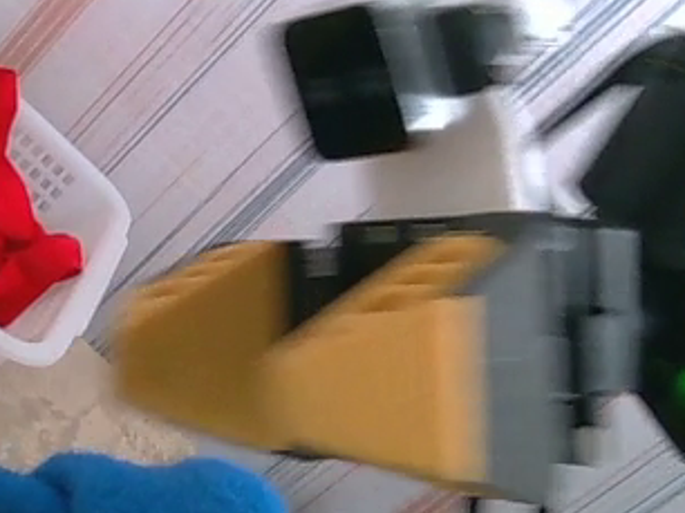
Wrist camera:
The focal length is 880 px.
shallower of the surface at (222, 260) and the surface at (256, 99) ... surface at (222, 260)
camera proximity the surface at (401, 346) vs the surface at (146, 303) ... surface at (401, 346)
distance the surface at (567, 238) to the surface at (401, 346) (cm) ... 6.4
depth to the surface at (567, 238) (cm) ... 20.7
